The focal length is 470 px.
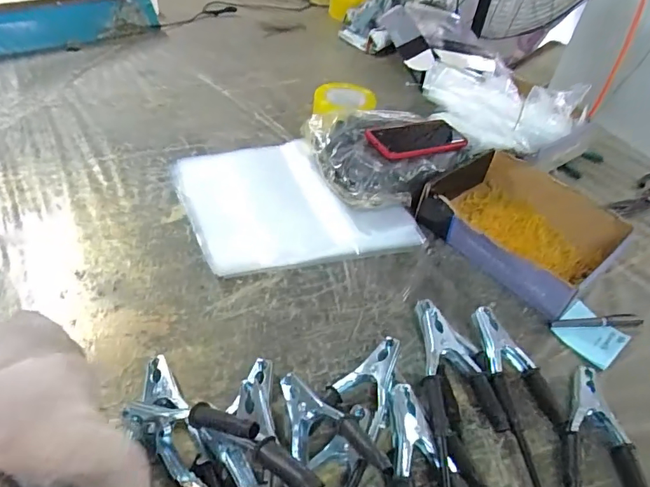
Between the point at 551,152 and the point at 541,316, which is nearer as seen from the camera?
the point at 541,316

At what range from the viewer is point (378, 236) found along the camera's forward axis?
0.685 metres

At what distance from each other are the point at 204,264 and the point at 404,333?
276 millimetres

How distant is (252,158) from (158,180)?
0.153 m

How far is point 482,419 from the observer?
50.5 centimetres

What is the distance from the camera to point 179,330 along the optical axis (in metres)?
0.550

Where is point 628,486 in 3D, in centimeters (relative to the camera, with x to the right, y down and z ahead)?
(30.6, 24.5, 47.2)

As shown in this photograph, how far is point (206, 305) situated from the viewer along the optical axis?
1.895 ft

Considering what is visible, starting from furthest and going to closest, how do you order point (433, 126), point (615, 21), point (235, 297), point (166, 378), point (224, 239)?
point (615, 21) → point (433, 126) → point (224, 239) → point (235, 297) → point (166, 378)

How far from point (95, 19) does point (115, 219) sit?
0.656m

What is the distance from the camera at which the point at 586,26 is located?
1339 mm

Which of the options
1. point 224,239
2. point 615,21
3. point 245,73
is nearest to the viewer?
point 224,239

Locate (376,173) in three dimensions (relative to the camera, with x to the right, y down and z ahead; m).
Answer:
(0.075, -0.103, 0.687)

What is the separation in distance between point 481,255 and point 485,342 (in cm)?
13.6

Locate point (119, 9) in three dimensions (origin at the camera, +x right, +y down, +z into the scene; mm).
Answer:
(-476, -543, 1083)

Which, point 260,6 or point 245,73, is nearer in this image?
point 245,73

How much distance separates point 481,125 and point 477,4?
0.680 metres

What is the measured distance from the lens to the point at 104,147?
2.585ft

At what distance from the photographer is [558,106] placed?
841 millimetres

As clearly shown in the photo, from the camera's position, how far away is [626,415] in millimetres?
527

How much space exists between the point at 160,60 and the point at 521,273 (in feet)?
2.935

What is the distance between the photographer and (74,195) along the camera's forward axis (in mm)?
702
